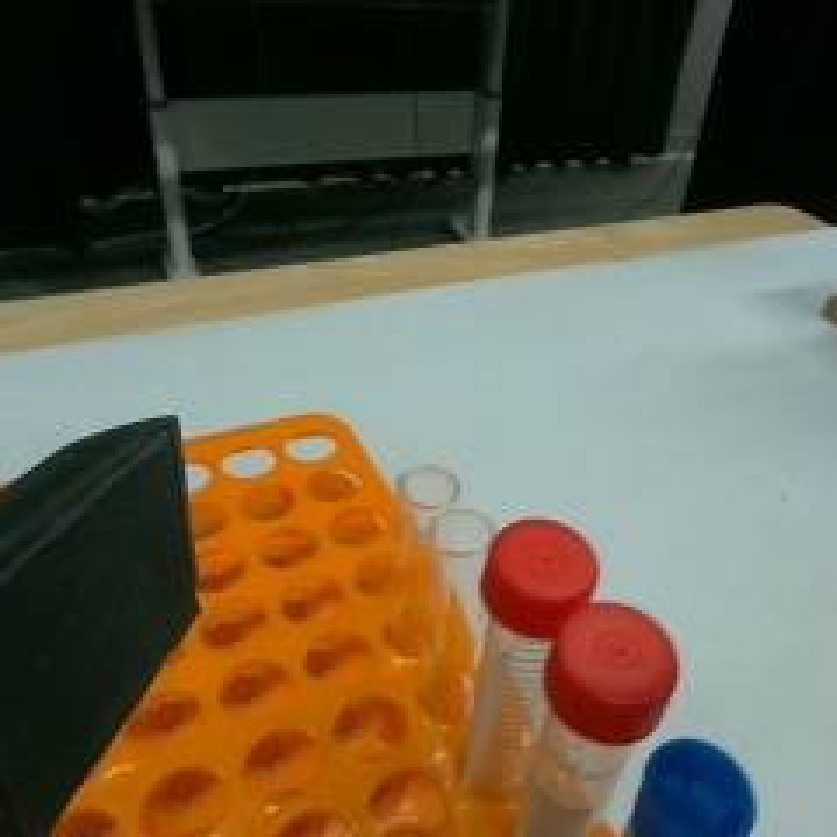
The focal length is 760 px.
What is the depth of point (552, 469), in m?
0.352
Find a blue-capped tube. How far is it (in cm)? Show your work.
Pixel: (692, 796)
Endpoints: (639, 788), (751, 788)
Span in pixels = 751 − 639 = 112 px
Actual span ≈ 1.6 cm
Depth = focal length × actual span / span in pixels = 760 × 1.6 / 112 = 10.9 cm
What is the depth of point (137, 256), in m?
1.822
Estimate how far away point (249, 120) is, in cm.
164.1
